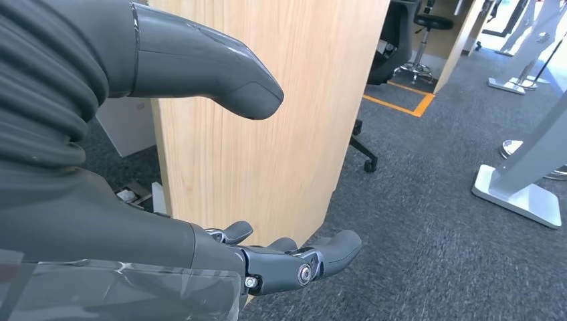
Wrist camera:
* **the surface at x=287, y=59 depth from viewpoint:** 17 inches.
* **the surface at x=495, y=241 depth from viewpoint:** 43 inches.
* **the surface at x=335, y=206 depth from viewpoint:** 44 inches.
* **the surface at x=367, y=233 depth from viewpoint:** 41 inches.
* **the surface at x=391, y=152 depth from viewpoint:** 62 inches.
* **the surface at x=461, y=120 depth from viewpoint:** 84 inches.
